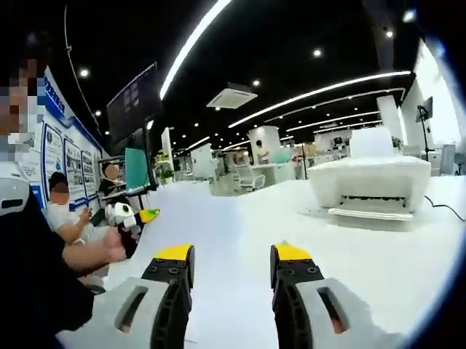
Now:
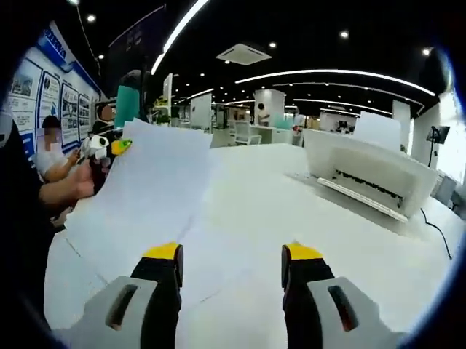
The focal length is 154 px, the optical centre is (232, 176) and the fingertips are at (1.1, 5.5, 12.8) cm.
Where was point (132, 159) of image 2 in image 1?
[158, 223]
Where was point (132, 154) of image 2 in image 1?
[158, 219]
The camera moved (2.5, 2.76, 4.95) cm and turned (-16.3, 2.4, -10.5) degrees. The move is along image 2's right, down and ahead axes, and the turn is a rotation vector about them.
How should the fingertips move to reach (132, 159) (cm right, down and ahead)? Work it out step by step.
In image 1: (158, 223)
Lens distortion: too large to triangulate
Depth ≈ 25.8 cm
Right of the camera ≈ -20.0 cm
Down from the camera ≈ -3.5 cm
Offset = (right, down, depth) − fingertips = (-20.0, -3.5, 25.8) − (1.1, 5.5, 12.8) = (-21.1, -9.0, 13.0) cm
Between the fingers? no
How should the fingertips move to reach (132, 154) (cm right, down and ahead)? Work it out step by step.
In image 1: (158, 219)
Lens distortion: too large to triangulate
Depth ≈ 25.9 cm
Right of the camera ≈ -19.9 cm
Down from the camera ≈ -4.5 cm
Offset = (right, down, depth) − fingertips = (-19.9, -4.5, 25.9) − (1.1, 5.5, 12.8) = (-21.0, -10.0, 13.1) cm
Between the fingers? no
